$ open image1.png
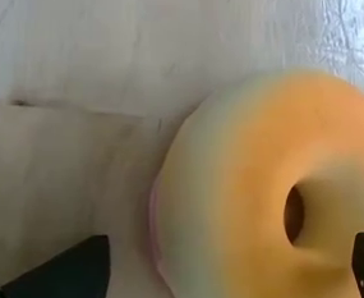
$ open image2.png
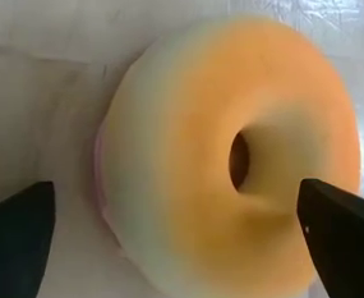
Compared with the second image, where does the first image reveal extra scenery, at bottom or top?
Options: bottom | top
top
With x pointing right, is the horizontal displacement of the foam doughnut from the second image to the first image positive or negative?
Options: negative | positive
positive
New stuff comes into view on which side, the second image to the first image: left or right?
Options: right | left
left
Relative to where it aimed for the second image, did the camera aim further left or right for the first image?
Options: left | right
left
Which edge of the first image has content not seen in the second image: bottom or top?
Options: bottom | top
top
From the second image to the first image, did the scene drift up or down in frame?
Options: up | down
down
